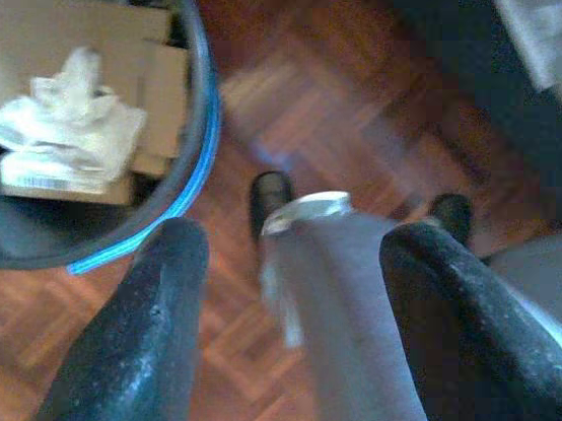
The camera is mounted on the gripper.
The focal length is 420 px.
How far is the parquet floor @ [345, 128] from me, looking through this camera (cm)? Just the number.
60.6
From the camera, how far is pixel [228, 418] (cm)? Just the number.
65.0
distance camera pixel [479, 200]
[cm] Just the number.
64.4
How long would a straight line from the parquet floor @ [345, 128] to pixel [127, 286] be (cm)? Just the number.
56.8
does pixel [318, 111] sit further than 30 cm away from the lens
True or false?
True
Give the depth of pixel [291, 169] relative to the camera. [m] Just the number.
0.607
